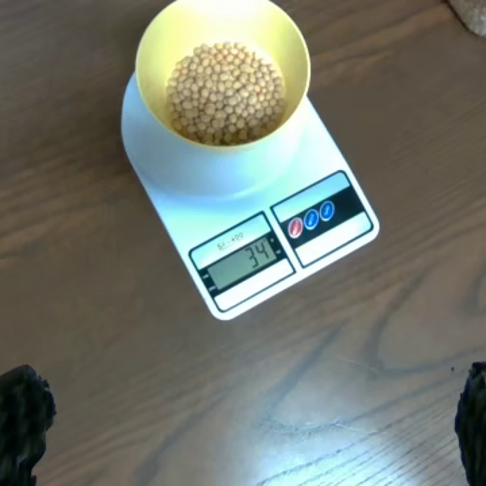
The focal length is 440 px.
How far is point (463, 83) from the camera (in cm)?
39.2
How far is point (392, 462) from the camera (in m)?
0.338
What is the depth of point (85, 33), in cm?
39.0
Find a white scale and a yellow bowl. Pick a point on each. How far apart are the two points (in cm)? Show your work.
White scale: pixel (259, 238), depth ≈ 34.4 cm
Yellow bowl: pixel (196, 22), depth ≈ 32.3 cm
Difference in the image plane ≈ 16.6 cm
Depth difference = 34.4 − 32.3 = 2.1 cm
Distance = √(difference in the image plane² + depth difference²) = √(16.6² + 2.1²) = 16.7 cm
